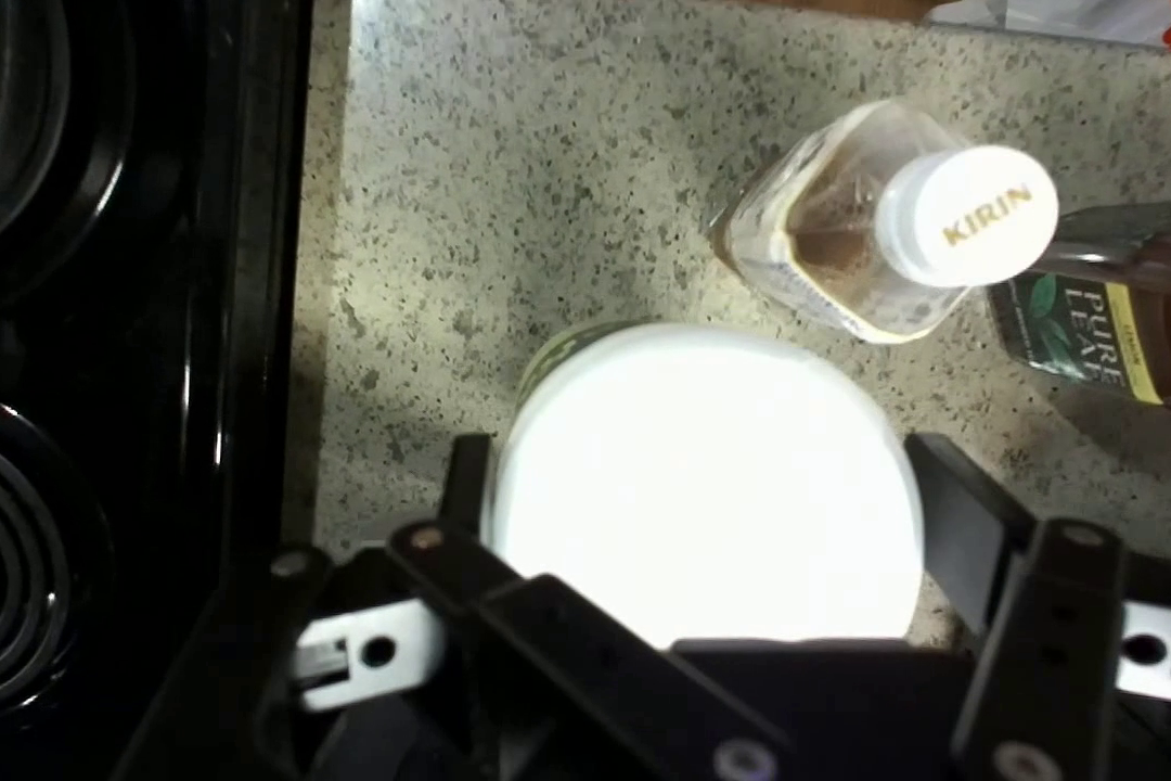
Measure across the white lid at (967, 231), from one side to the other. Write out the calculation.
True size: about 2.9 cm
Opposite edges: (957, 150), (975, 285)
Size in the image = sqrt((975 - 957)^2 + (285 - 150)^2) = 136 px
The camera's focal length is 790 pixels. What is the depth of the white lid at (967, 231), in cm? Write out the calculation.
Depth = focal length * true size / size in the image = 790 * 2.9 / 136 = 16.8 cm
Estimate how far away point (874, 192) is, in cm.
19.6
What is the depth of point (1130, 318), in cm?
26.7
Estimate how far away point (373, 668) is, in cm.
11.5
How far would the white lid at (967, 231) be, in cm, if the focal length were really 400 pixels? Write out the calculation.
Depth = focal length * true size / size in the image = 400 * 2.9 / 136 = 8.5 cm
